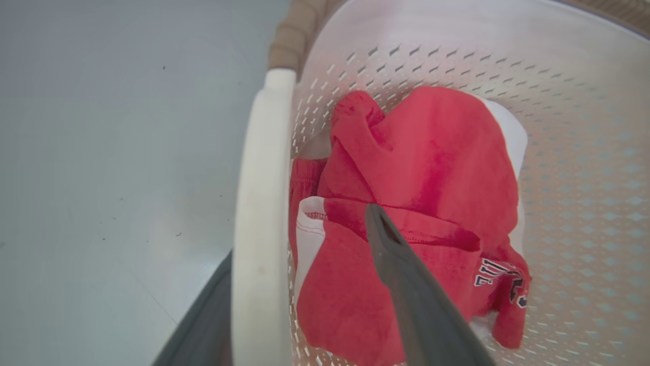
Which one is less deep in the scene, pixel <122, 237> or pixel <428, 92>?
(A) pixel <122, 237> (B) pixel <428, 92>
B
Camera-to-pixel <184, 139> range?
(A) 460 millimetres (B) 222 millimetres
B
how far is it pixel <304, 249> to pixel <428, 92>
(A) 32 millimetres (B) 63 millimetres (C) 245 millimetres (D) 124 millimetres
D
From where the camera stands, is pixel <87, 82> or pixel <360, 99> closer?
(A) pixel <360, 99> (B) pixel <87, 82>
A
Hey, which is nearer the camera, pixel <304, 249> or pixel <90, 101>?
(A) pixel <90, 101> (B) pixel <304, 249>
B
How far is pixel <184, 139> away from pixel <87, 82>?
(A) 95 millimetres (B) 54 millimetres
A
Pixel <360, 99> to pixel <90, 101>, how far?
(A) 70 millimetres (B) 104 millimetres (C) 156 millimetres (D) 232 millimetres
D
